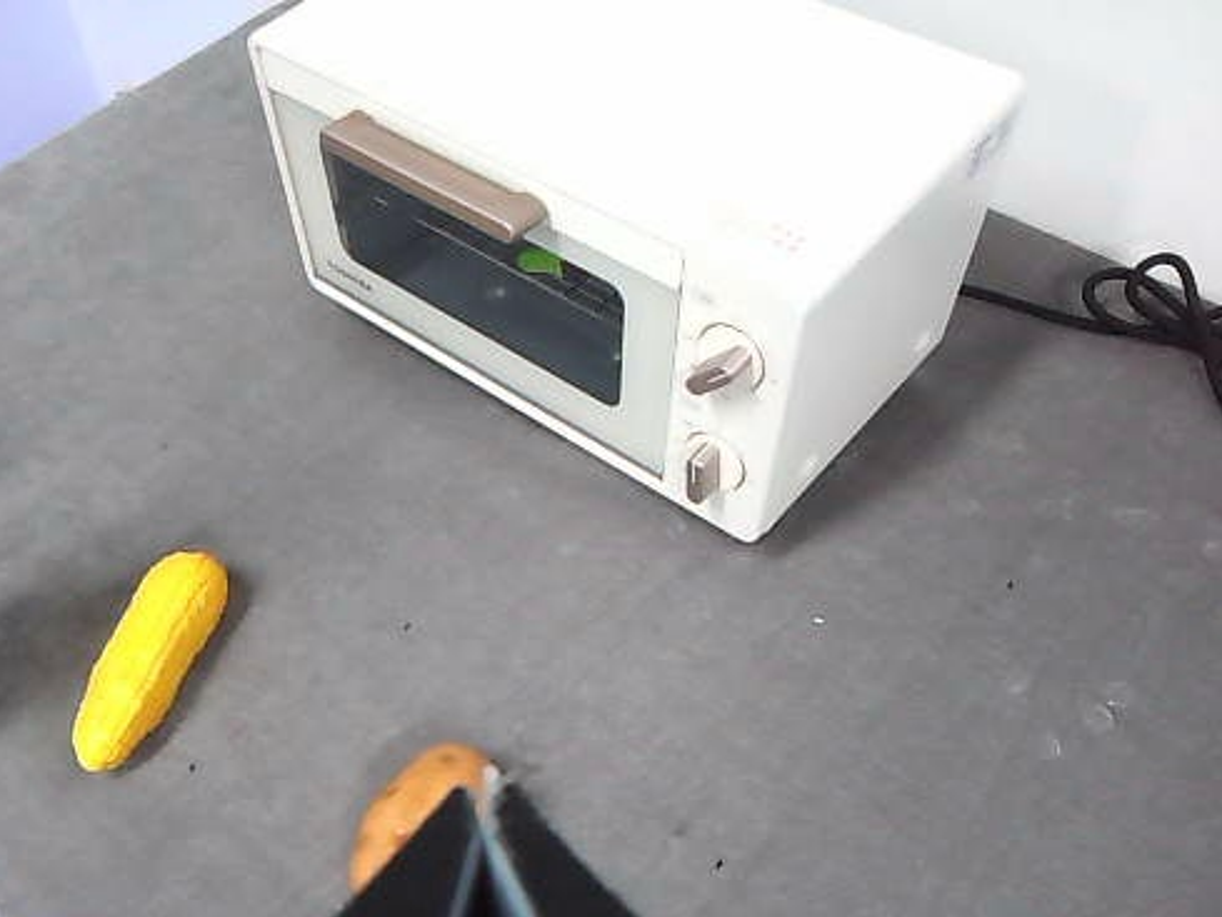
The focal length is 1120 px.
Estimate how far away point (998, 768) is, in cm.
57.3
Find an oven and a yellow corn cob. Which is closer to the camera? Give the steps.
Oven: at (645, 228), depth: about 52.1 cm
Yellow corn cob: at (153, 658), depth: about 59.6 cm
Compare the depths: 52.1 < 59.6
Closer: oven
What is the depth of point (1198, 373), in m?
0.714
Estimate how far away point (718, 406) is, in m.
0.565
